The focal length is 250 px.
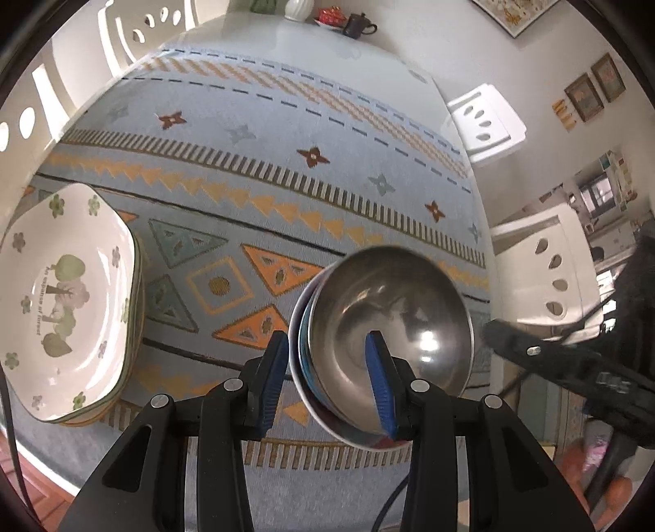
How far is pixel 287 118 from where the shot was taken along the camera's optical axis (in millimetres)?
308

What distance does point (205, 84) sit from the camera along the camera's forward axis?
0.279 metres

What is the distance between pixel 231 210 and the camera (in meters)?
0.234

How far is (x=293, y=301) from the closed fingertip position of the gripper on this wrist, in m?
0.103

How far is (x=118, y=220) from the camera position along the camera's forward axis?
0.141 meters

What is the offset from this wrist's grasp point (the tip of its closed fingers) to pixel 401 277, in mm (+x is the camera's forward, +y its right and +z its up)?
(42, 54, 32)

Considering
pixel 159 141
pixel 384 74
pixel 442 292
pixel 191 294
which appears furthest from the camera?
pixel 384 74

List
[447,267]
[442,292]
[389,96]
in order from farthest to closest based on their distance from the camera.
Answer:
[389,96] → [447,267] → [442,292]

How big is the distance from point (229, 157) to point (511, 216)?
184.1 centimetres

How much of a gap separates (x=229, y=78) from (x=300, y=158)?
0.717 ft

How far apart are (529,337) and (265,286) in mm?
210

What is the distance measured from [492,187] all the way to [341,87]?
50.86 inches

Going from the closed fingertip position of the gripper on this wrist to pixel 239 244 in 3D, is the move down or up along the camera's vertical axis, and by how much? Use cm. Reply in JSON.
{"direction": "up", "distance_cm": 6.2}

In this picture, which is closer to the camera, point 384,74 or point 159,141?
point 159,141

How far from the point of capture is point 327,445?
19.3cm

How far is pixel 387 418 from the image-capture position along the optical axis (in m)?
0.074

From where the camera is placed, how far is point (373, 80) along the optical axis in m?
0.468

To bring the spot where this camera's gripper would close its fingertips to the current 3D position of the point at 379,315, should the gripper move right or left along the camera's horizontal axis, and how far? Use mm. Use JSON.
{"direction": "right", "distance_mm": 40}

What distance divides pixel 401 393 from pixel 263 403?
0.154ft

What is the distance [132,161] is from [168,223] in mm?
108

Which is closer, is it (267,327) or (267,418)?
(267,418)

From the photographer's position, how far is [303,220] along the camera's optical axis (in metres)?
0.261

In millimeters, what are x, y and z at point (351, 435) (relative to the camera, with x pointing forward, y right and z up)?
(133, 16, -101)

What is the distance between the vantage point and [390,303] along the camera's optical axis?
176 millimetres

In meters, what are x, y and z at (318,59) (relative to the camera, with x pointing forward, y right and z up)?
(0.421, -0.015, 0.489)

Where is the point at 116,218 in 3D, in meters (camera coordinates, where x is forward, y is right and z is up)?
(0.141, -0.160, 0.042)

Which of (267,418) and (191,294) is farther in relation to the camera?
(191,294)
